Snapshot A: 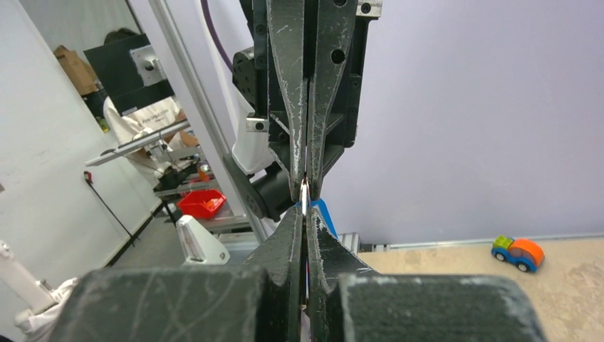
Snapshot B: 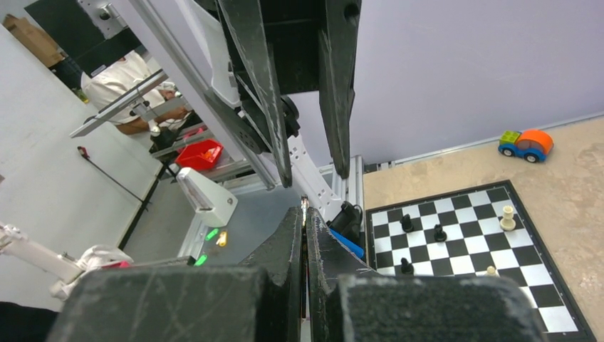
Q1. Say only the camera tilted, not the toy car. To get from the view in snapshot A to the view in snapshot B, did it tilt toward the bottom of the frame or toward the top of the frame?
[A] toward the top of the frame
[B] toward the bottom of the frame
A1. [B] toward the bottom of the frame

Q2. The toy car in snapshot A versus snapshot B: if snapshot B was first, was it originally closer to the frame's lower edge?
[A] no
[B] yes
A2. [A] no

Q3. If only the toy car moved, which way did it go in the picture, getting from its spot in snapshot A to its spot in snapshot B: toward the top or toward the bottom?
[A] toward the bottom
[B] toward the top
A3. [B] toward the top

